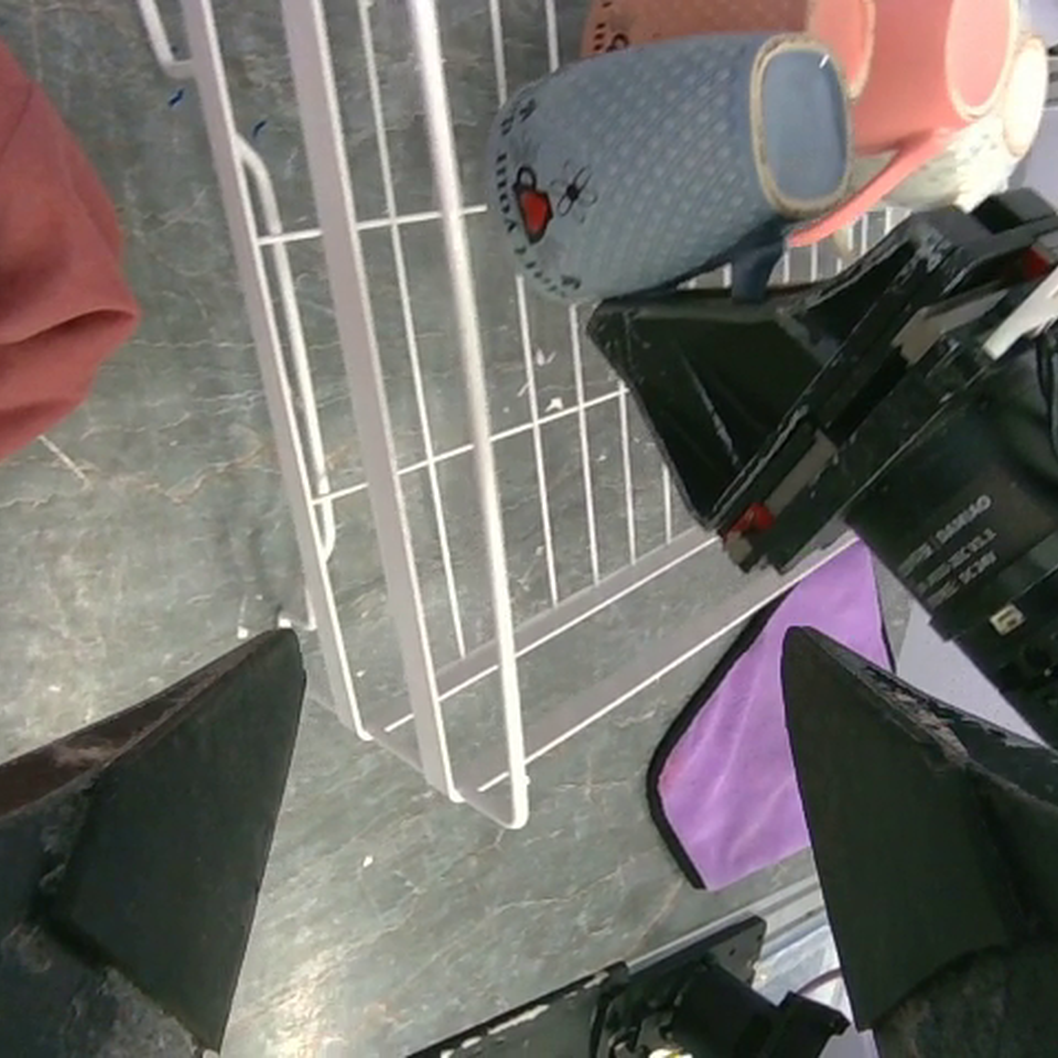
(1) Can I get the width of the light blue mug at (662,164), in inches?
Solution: 2.3 inches
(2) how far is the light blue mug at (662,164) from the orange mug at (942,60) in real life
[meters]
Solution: 0.165 meters
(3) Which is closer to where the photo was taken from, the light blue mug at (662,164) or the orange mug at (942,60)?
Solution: The light blue mug
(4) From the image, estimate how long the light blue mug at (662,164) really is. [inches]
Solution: 3.8 inches
